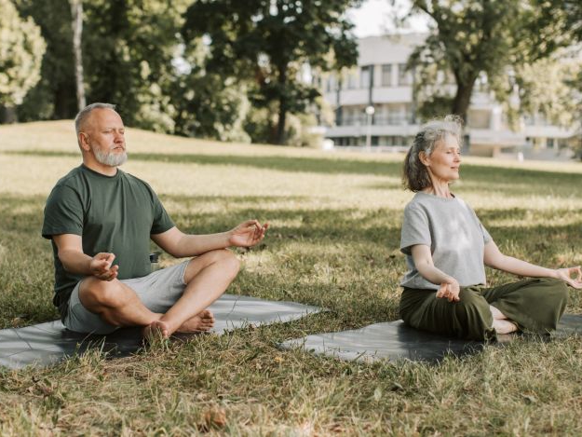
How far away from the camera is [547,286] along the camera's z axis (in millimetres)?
4604

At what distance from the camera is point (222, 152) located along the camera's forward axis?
1114 inches

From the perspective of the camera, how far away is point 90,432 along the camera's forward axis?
2.89m

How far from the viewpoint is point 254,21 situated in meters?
41.0

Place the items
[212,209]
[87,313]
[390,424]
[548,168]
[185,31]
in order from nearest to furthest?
[390,424] < [87,313] < [212,209] < [548,168] < [185,31]

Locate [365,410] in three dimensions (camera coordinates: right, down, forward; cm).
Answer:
(31, 81, 312)

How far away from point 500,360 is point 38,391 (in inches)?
89.1

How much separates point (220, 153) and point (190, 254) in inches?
916

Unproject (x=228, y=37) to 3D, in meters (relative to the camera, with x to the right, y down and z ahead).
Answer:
(-3.40, -9.84, 40.38)

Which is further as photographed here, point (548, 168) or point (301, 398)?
point (548, 168)

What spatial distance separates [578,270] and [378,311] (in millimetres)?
1389

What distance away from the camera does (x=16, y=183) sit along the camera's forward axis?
14324mm

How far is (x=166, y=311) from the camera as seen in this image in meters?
4.56

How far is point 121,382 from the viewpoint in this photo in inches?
137

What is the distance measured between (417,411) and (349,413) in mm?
294

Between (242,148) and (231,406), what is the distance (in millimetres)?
28434

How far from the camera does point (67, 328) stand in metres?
4.57

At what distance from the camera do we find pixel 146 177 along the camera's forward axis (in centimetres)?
1646

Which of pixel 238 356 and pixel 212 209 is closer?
pixel 238 356

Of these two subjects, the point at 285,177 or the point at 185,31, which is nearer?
the point at 285,177

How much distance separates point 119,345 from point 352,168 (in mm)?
18978

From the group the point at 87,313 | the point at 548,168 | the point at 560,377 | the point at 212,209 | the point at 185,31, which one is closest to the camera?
the point at 560,377

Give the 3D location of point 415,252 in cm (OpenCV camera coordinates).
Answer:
(75, 20, 446)
